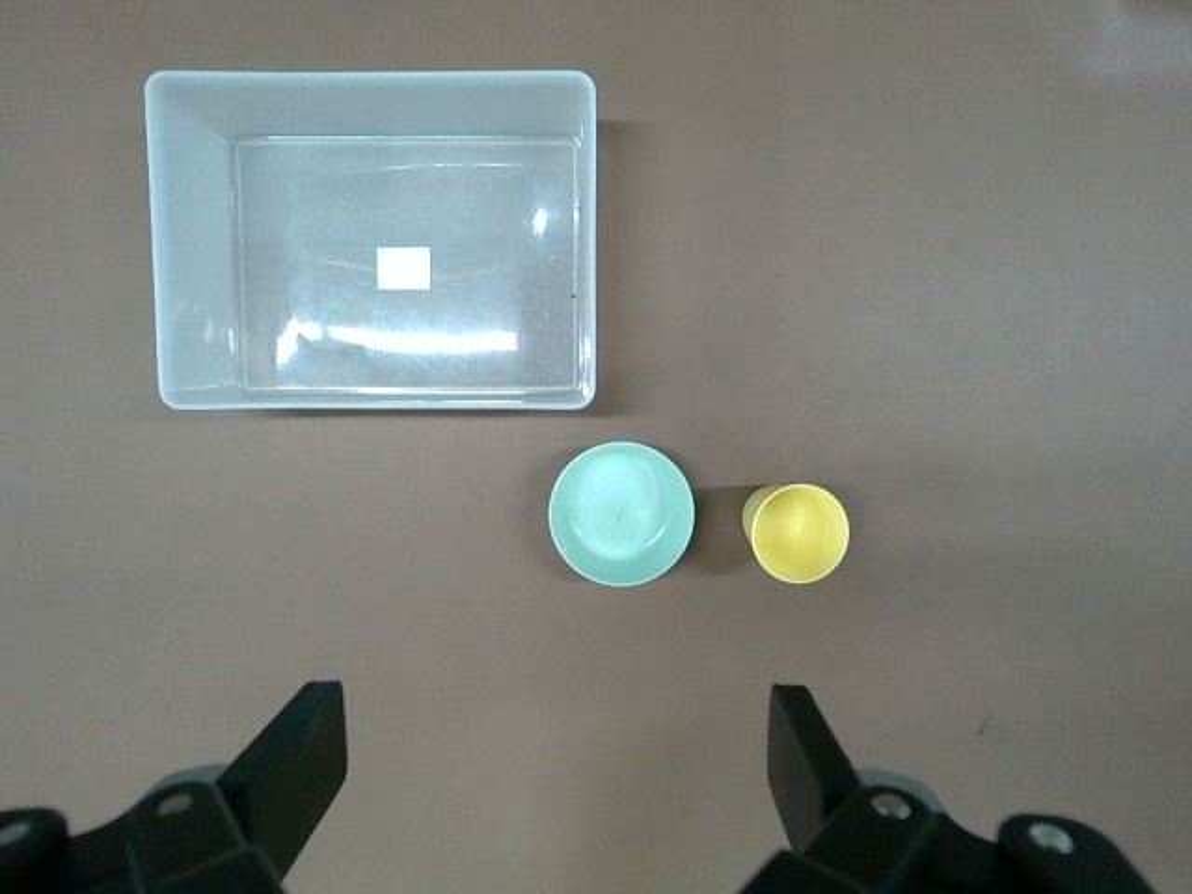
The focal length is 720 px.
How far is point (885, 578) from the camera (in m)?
0.646
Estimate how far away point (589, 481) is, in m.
0.635
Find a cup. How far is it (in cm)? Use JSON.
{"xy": [796, 526], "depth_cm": 60.4}
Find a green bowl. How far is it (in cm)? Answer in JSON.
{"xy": [623, 507], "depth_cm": 63.7}
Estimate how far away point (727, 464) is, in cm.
63.6
